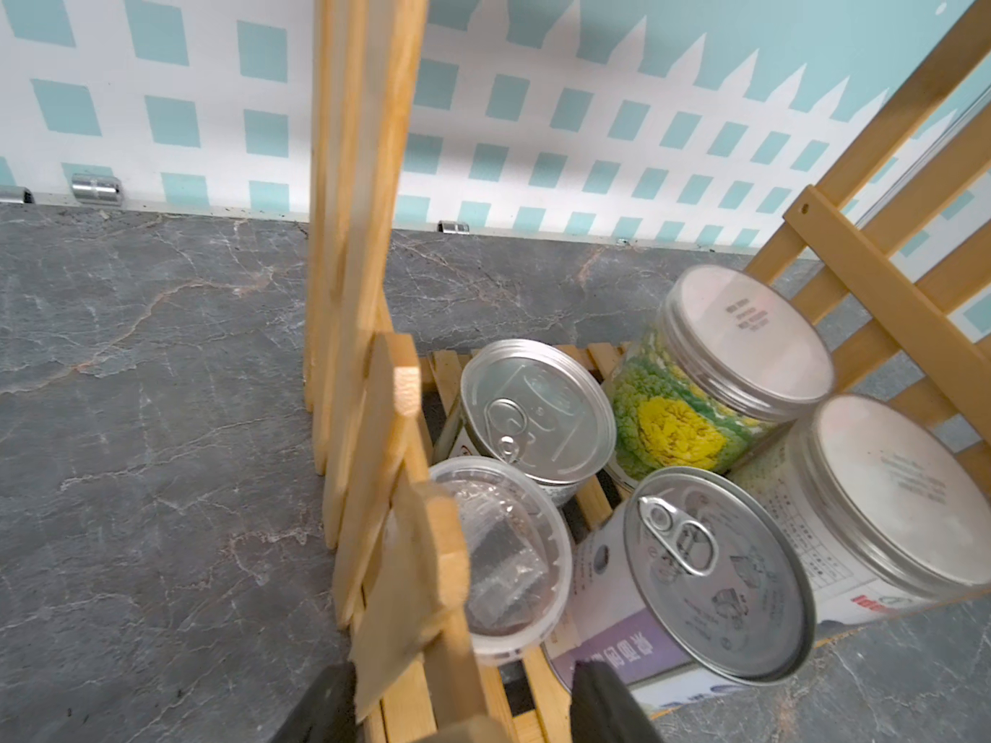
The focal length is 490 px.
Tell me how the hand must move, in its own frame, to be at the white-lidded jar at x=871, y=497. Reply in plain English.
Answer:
The TCP reaches the white-lidded jar at x=871, y=497 after a tool-frame translation of 16.1 cm right, 2.3 cm down and 9.3 cm forward.
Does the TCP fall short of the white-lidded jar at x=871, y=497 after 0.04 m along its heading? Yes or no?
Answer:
yes
